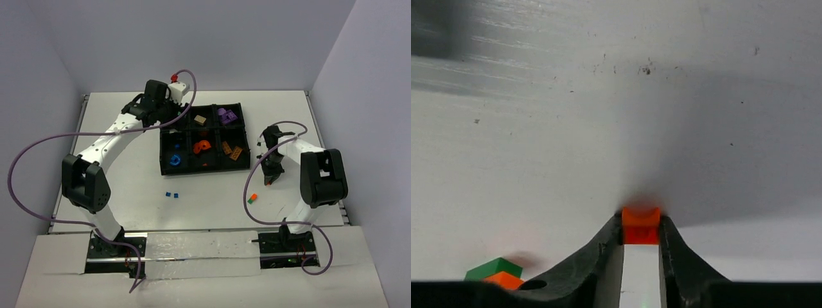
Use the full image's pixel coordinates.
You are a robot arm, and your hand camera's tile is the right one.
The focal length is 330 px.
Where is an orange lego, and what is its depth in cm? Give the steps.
Location: (640, 222)
Edge pixels: (640, 243), (641, 206)
Apparent span = √((641 − 640)² + (243 − 206)²) = 37 px
True span ≈ 1.7 cm
Distance from the camera = focal length × true span ÷ apparent span = 330 × 1.7 ÷ 37 = 15.2 cm
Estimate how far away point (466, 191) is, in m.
0.133
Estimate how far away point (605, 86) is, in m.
0.096
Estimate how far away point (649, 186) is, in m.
0.130
